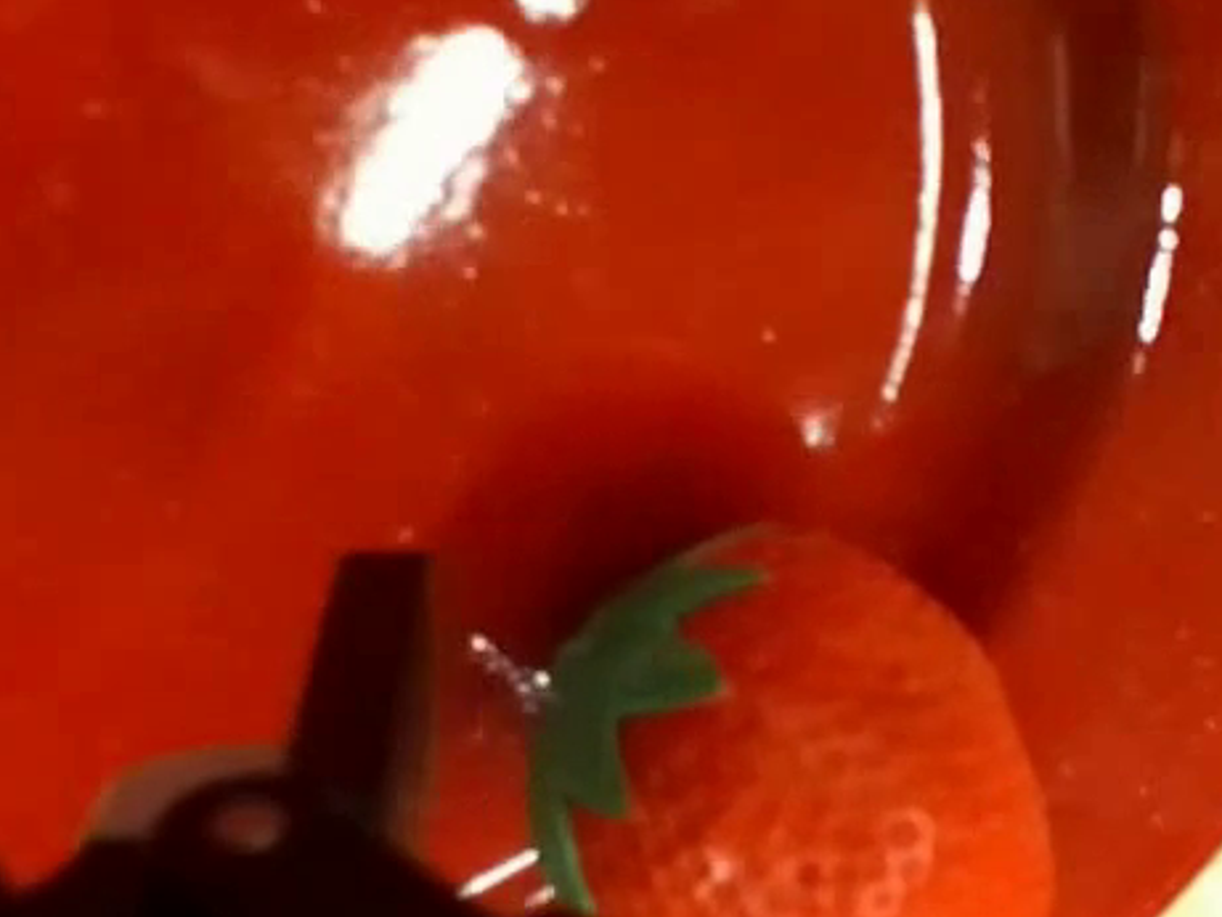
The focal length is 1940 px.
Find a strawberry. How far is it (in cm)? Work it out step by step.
Pixel: (780, 769)
Endpoints: (548, 879), (1003, 697)
Span in pixels = √((1003 − 548)² + (879 − 697)²) = 490 px
Physical span ≈ 4.4 cm
Depth = focal length × physical span / span in pixels = 1940 × 4.4 / 490 = 17.4 cm
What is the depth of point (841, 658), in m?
0.169
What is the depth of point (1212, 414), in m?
0.182
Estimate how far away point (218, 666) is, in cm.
18.7
